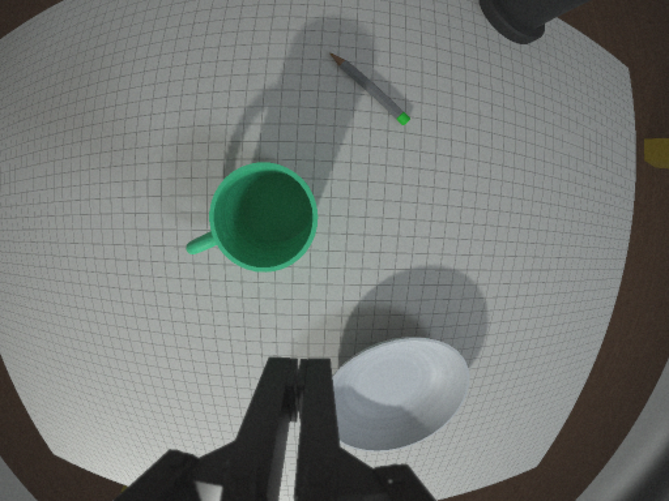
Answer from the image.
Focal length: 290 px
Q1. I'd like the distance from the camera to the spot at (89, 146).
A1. 22.0 cm.

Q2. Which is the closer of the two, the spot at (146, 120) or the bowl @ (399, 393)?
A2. The spot at (146, 120).

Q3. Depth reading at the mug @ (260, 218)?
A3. 25.2 cm.

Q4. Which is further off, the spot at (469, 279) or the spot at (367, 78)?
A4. The spot at (469, 279).

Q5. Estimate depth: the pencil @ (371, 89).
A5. 22.8 cm.

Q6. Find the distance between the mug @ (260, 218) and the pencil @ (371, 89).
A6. 15.2 cm.

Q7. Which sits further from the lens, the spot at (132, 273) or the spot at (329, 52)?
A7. The spot at (132, 273).

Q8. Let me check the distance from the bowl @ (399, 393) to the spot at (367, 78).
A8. 33.3 cm.

